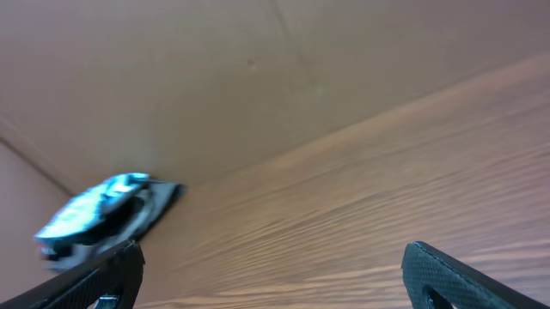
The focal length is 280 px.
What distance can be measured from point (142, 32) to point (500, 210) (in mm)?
682

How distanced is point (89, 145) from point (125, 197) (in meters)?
0.249

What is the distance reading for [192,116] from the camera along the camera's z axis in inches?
27.00

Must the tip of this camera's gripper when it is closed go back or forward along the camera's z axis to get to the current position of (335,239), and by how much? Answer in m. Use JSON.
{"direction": "forward", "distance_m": 0.263}

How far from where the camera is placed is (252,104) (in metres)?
0.638

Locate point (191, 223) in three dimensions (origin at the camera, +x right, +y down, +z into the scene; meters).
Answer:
(-0.182, 0.157, 0.622)

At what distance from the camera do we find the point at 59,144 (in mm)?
832

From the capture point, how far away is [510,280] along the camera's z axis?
0.221m

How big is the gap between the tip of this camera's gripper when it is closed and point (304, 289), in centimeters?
25.5

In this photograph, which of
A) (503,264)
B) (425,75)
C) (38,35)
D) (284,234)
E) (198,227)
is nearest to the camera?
(503,264)

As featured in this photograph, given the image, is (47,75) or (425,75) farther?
(47,75)

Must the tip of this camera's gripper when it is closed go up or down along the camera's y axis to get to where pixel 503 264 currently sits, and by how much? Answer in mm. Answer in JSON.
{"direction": "down", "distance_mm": 59}

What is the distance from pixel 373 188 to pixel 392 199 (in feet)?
0.133

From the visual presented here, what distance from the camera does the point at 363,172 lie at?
45.0 cm

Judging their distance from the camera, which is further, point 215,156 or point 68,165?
point 68,165

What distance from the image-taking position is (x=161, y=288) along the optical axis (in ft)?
1.539

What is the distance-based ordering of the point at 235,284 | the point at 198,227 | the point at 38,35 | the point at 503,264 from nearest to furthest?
1. the point at 503,264
2. the point at 235,284
3. the point at 198,227
4. the point at 38,35

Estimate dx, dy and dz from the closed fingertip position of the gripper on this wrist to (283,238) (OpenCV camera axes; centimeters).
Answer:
(1.6, 9.1, 31.9)

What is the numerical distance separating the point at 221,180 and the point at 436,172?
0.524 metres

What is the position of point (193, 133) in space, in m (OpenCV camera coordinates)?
(-0.201, -0.051, 0.712)

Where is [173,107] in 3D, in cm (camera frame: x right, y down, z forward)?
(-24.4, -11.3, 68.5)

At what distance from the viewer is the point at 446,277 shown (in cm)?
7.2

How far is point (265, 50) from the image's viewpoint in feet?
1.873

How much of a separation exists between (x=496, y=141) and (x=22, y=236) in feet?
3.817

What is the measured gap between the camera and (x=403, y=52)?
1.710 ft

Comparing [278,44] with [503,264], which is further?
[278,44]

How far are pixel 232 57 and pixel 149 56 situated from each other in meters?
0.196
